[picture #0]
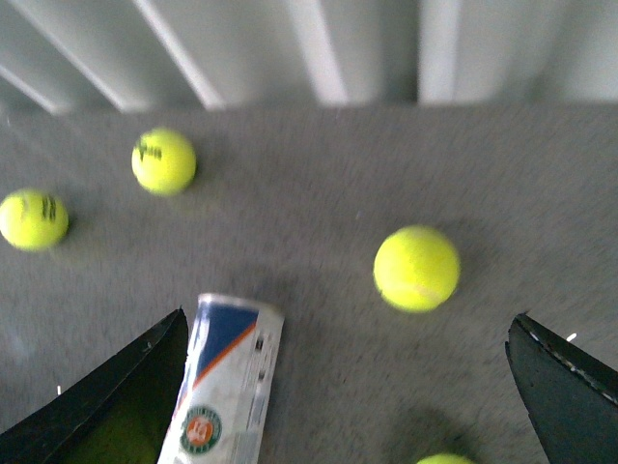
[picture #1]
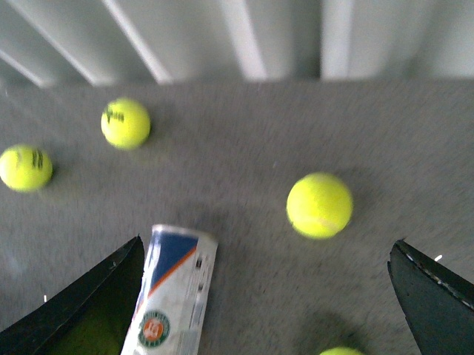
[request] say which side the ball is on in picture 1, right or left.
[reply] Right.
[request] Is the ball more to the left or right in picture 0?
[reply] Right.
